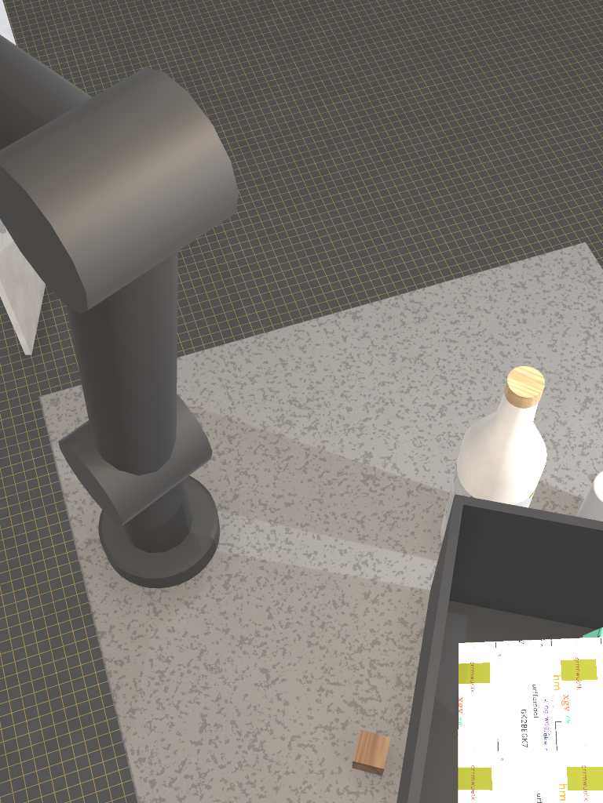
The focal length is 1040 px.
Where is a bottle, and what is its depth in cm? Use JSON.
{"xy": [503, 448], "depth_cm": 88.5}
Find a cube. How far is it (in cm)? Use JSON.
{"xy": [370, 752], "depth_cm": 94.5}
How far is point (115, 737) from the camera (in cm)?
183.3
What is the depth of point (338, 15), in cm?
284.2
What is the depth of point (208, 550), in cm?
105.0
